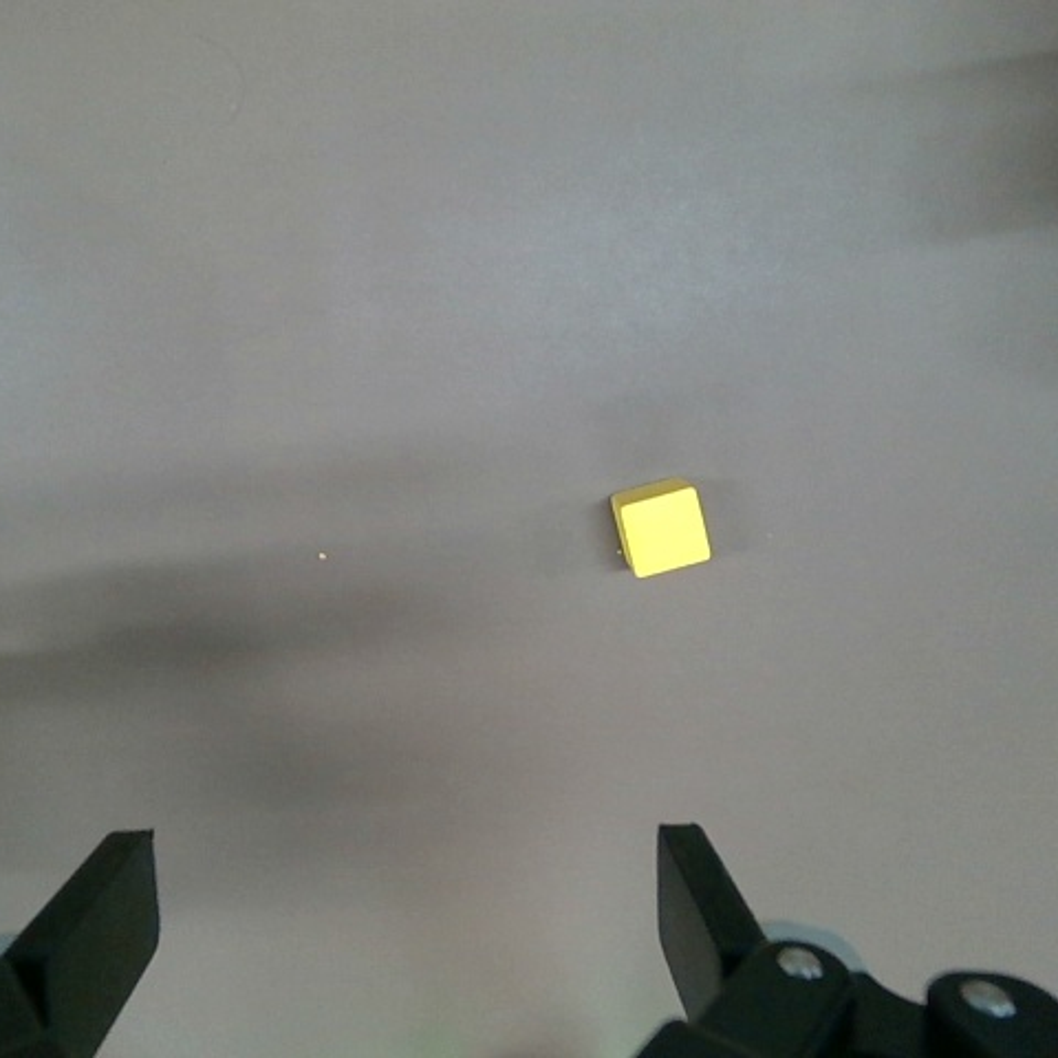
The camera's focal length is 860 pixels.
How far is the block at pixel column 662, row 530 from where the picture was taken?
Looking through the camera, the block at pixel column 662, row 530 is about 544 mm away.

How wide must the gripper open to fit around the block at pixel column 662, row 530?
To fit around the block at pixel column 662, row 530, the fingers should spread 55 mm.

